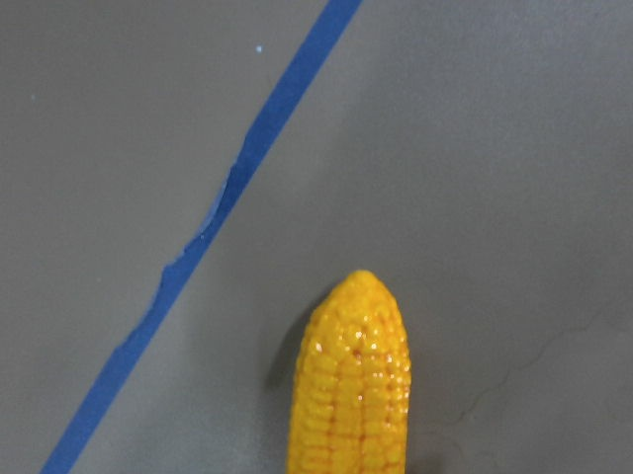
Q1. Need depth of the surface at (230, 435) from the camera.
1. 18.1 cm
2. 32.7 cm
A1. 1

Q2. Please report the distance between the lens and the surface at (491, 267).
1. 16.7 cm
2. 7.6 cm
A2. 1

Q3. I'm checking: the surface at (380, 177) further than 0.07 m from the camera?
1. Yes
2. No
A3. 1

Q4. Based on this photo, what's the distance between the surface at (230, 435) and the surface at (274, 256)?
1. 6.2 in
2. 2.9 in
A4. 2

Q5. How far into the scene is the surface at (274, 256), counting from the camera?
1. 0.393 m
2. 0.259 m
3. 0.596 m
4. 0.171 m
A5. 4

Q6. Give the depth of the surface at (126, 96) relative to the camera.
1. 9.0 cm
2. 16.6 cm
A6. 2

